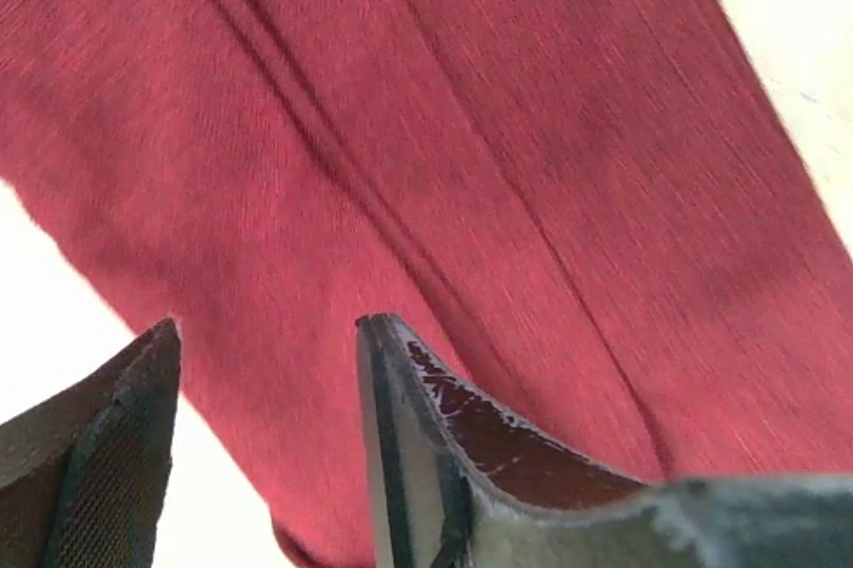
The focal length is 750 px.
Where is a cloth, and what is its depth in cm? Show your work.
Location: (305, 21)
Edge pixels: (124, 316), (719, 9)
Size in pixels = √((719 - 124)² + (316 - 9)²) = 670 px
True size ≈ 15.5 cm
Depth = focal length · true size / size in pixels = 750 · 15.5 / 670 = 17.4 cm
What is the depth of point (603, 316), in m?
0.181
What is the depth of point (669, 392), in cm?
18.6
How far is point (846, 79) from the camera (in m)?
0.159
